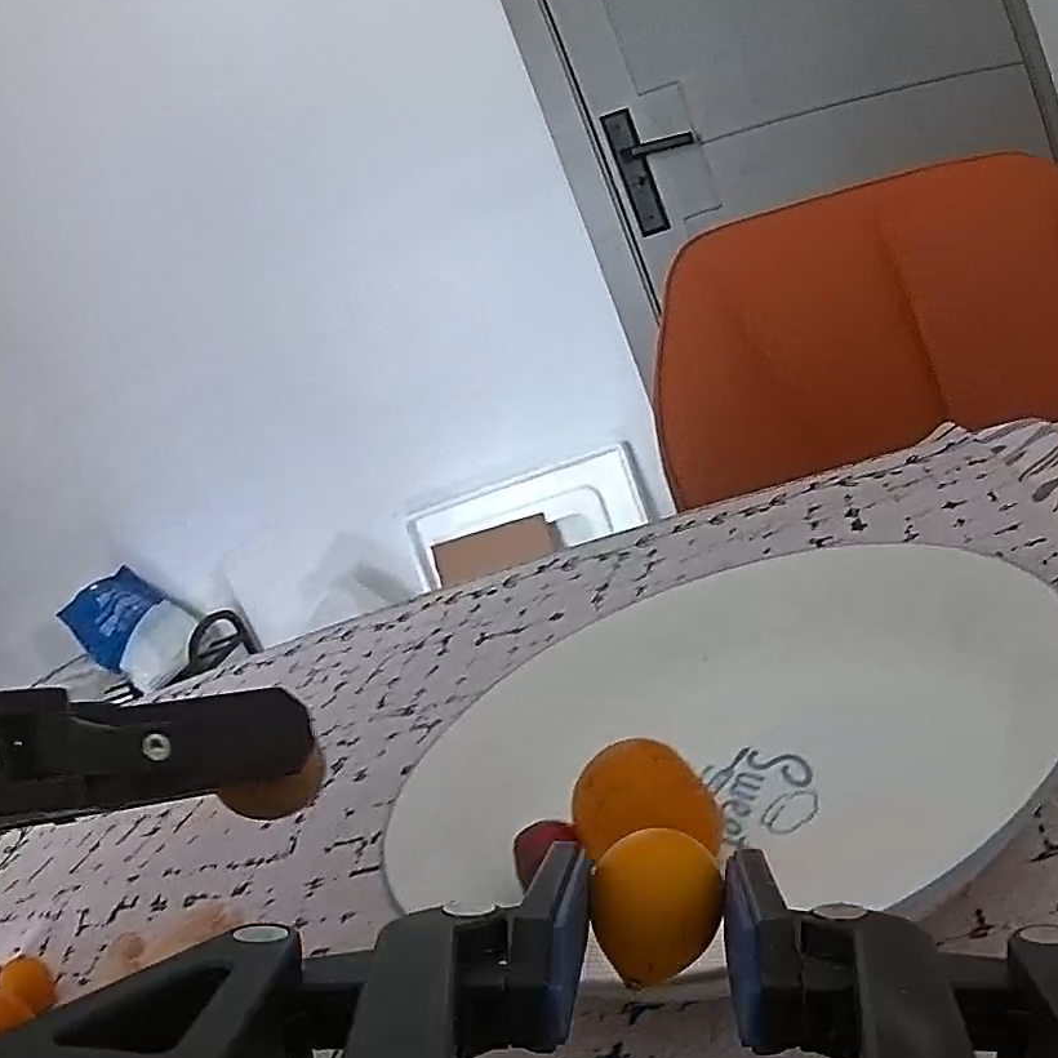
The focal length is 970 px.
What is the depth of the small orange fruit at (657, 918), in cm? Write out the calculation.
True size ≈ 2.1 cm
Opposite edges: (657, 828), (657, 983)
Apparent size = 983 - 828 = 155 px
Distance = focal length · true size / apparent size = 970 · 2.1 / 155 = 13.1 cm
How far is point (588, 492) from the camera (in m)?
1.80
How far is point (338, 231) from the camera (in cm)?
164.3
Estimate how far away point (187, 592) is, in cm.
199.6
